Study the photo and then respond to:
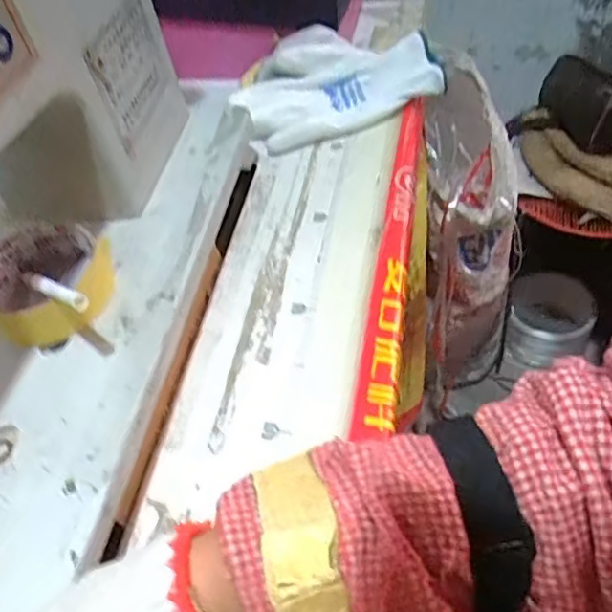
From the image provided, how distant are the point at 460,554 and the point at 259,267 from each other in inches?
11.59

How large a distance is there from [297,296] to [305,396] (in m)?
0.089

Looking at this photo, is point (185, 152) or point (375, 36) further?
point (375, 36)

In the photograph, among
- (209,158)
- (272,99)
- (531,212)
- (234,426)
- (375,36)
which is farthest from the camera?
(531,212)

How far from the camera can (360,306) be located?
429mm

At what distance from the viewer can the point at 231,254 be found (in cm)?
48.7

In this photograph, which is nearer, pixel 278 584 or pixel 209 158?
pixel 278 584

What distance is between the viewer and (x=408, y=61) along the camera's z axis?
570 millimetres

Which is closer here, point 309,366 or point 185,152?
point 309,366

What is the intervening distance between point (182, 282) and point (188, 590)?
21.6 centimetres

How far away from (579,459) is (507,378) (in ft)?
3.631

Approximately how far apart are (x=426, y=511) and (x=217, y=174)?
12.58 inches

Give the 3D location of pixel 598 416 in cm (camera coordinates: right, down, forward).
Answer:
(11.5, 4.3, 23.4)

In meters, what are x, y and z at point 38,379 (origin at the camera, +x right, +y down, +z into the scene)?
(-0.158, 0.043, 0.353)

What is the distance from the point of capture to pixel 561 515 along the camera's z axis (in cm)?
22.2

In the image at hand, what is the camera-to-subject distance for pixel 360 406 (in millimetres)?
373

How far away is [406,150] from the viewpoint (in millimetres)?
547

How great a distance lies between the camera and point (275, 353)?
410 millimetres

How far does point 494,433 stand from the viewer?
249 millimetres

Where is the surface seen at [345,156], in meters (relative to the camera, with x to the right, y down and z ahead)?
(0.037, -0.139, 0.553)

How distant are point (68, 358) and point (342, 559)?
22.0 centimetres

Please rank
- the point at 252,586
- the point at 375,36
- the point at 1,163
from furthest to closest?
the point at 375,36 > the point at 1,163 > the point at 252,586

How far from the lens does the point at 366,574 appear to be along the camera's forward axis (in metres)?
0.221
